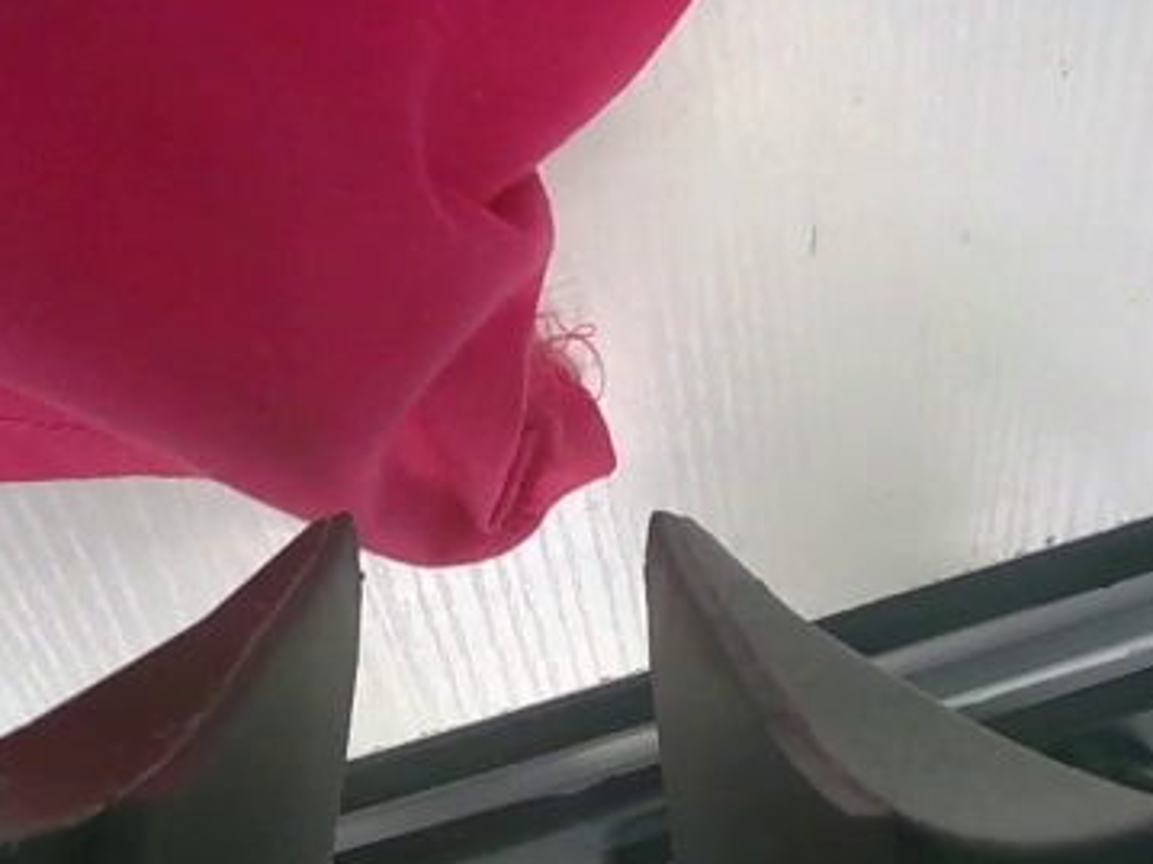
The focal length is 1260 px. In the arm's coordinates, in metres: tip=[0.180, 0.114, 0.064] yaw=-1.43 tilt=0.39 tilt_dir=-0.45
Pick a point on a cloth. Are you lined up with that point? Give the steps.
Cloth: at (46, 33)
Where the gripper would land: (459, 426)
Gap right in the picture ≈ -0.044 m
Gap up in the picture ≈ 0.056 m
Picture right, in the arm's axes = (cos(yaw), sin(yaw)) = (cos(-1.43), sin(-1.43)) = (0.140, -0.990)
Picture up, in the arm's axes = (-sin(yaw), cos(yaw)) = (0.990, 0.140)
Move = gap right * picture right + gap up * picture up = -0.044 * (0.140, -0.990) + 0.056 * (0.990, 0.140) = (0.049, 0.051) m
Goal = tip + move = (0.180, 0.114) + (0.049, 0.051) = (0.229, 0.165) m
Distance to move = sqrt(0.049^2 + 0.051^2) = 0.071 m
Lined up (within 0.02 m)? 0.071 >= 0.02, so no
